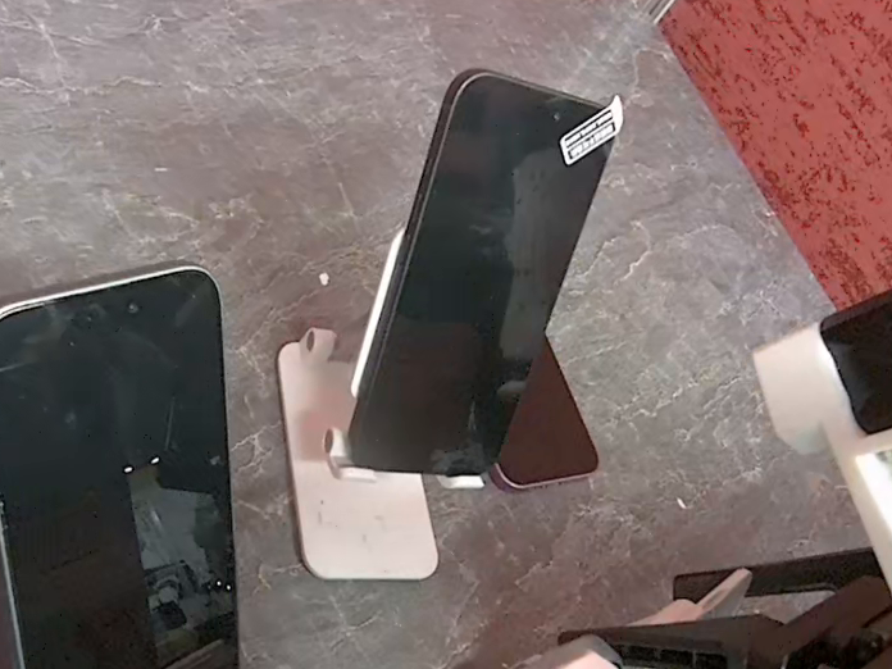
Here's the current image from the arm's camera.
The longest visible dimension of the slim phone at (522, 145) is 145 mm.
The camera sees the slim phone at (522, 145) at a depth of 307 mm.
